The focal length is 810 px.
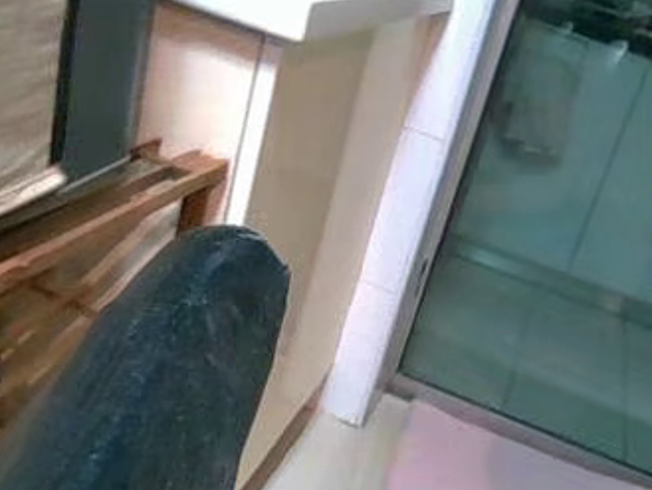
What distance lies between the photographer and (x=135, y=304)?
78 millimetres

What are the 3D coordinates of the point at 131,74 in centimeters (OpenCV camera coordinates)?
(-13.4, -12.0, 57.7)

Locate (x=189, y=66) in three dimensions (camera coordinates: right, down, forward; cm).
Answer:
(-11.9, -15.9, 72.5)

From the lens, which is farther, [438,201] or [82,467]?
[438,201]

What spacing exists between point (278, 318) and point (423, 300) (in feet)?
4.374

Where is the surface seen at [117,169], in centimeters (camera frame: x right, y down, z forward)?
(-15.2, -5.7, 61.5)

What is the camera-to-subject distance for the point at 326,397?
1353 millimetres

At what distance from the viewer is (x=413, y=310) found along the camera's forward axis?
4.553ft

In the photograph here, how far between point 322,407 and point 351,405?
5.6cm

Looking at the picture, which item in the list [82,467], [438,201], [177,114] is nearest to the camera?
[82,467]

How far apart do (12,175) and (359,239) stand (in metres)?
0.711

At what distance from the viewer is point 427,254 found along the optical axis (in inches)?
51.01

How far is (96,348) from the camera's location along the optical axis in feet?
0.237

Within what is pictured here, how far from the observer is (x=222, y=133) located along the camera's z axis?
2.429 feet

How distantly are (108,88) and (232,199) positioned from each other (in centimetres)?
22.3

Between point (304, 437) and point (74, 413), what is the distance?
4.229 feet

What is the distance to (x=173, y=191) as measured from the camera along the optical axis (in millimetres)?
674

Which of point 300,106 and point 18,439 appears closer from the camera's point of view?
point 18,439

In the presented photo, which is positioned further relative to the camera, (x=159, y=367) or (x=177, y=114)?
(x=177, y=114)

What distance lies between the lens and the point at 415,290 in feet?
4.374

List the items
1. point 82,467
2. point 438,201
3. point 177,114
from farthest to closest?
1. point 438,201
2. point 177,114
3. point 82,467

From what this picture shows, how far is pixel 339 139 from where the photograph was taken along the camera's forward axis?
35.93 inches

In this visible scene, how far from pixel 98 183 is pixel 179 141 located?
17.0 centimetres
